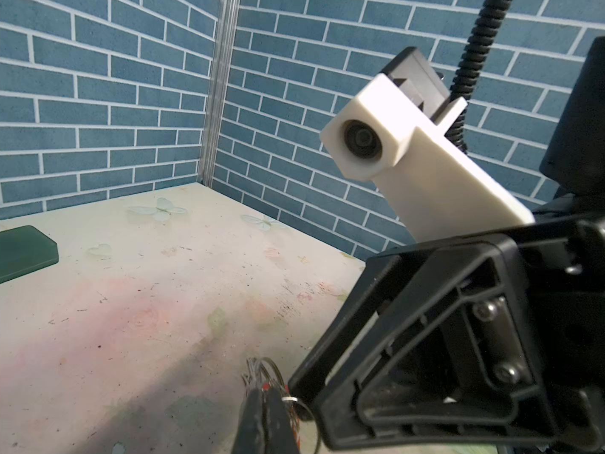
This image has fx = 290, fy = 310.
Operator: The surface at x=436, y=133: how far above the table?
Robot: It's 26.7 centimetres up.
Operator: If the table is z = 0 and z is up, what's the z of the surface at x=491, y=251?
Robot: Its height is 23.8 centimetres.
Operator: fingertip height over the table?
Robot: The drop is 18.1 centimetres.
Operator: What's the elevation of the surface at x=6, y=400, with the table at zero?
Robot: Its height is 0.0 centimetres.
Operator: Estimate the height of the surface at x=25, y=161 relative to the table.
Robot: It's 7.6 centimetres up.
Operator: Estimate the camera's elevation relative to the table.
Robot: It's 26.6 centimetres up.
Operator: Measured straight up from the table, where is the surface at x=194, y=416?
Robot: Its height is 0.0 centimetres.
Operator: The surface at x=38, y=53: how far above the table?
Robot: Its height is 23.1 centimetres.
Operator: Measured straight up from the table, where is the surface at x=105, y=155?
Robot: Its height is 7.7 centimetres.
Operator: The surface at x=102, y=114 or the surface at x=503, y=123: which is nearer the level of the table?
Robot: The surface at x=102, y=114 is lower.
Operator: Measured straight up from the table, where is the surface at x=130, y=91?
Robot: Its height is 19.8 centimetres.
